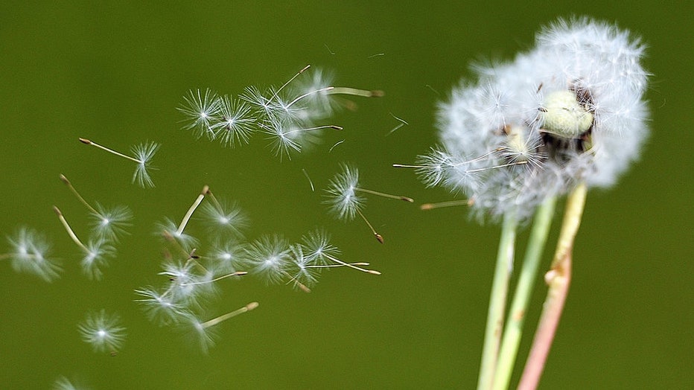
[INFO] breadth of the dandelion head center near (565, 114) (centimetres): 1.0
